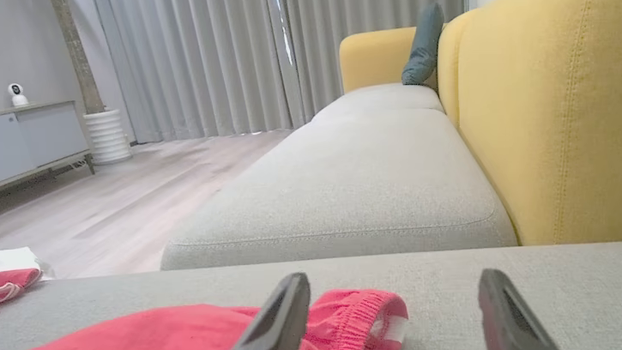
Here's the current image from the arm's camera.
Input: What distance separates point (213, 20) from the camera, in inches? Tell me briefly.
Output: Point (213, 20) has a depth from the camera of 154.9 inches.
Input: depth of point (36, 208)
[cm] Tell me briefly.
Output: Point (36, 208) sits 253.6 centimeters from the camera.
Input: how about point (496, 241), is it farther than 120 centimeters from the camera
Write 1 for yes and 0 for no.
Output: 0
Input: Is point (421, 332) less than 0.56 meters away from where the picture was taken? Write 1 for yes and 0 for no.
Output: 1
